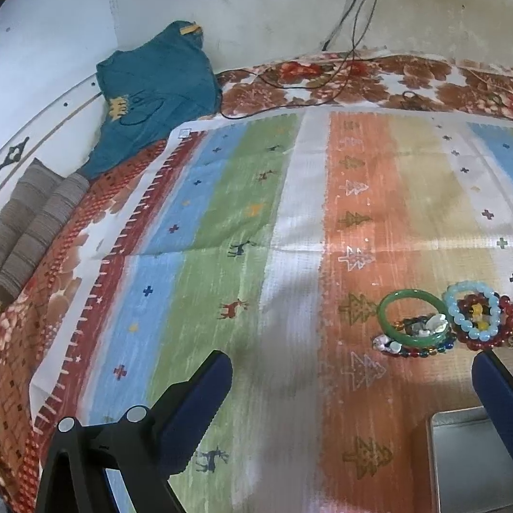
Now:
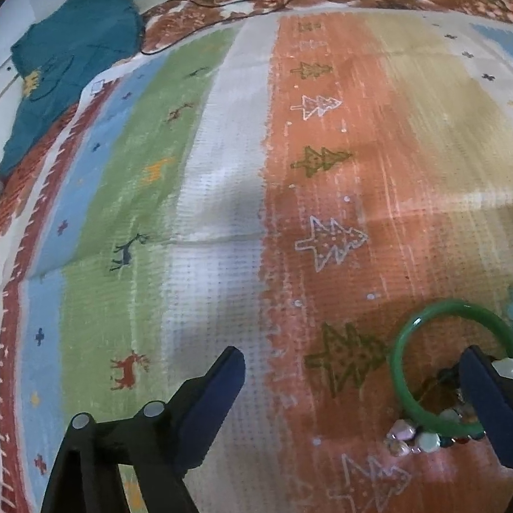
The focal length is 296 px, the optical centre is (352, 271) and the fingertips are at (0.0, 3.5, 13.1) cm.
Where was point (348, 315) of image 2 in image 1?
[362, 290]
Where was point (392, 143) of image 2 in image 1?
[394, 213]
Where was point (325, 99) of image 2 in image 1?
[359, 184]
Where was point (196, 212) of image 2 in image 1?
[285, 236]
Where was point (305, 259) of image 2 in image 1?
[343, 265]
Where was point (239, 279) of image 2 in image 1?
[308, 270]
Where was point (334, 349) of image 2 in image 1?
[353, 304]
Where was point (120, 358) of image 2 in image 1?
[227, 302]
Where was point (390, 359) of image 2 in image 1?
[379, 311]
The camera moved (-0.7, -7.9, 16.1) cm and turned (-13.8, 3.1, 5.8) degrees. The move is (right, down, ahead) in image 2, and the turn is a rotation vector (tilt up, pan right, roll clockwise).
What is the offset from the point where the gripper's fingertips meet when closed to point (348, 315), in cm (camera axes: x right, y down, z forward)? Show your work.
Match in image 1: (362, 290)
Lens distortion: small
Corrected for the turn = (362, 290) rotated by (13.8, -3.1, -5.8) degrees = (344, 218)
Disparity in y = 218 - 315 = -97 px
Pixels from centre = 218 - 271 = -53 px
Depth = (focal length × move down - pixels from centre × move ahead) / disparity = (296 × (-7.9) - (-53) × 16.1) / (-97) = (-2338.4 - (-853.3)) / (-97) = -1485.1 / (-97) = 15.3 cm
Right of the camera = (x - centre x) × depth / focal length = (348 - 352) × 15.3 / 296 = -0.2 cm
Down from the camera = (y - centre y) × depth / focal length = (315 - 271) × 15.3 / 296 = 2.3 cm
From the fingertips = (right, down, depth) - fingertips = (-0.2, 2.3, 15.3) - (0.0, 3.5, 13.1) = (-0.2, -1.2, 2.2) cm
Between the fingers? no
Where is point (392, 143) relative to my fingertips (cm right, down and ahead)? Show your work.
Match in image 1: (394, 213)
Lens distortion: too large to triangulate
Depth ≈ 20.1 cm
Right of the camera ≈ 3.0 cm
Down from the camera ≈ -9.4 cm
From the fingertips = (right, down, depth) - fingertips = (3.0, -9.4, 20.1) - (0.0, 3.5, 13.1) = (3.0, -12.9, 7.0) cm
Between the fingers? no
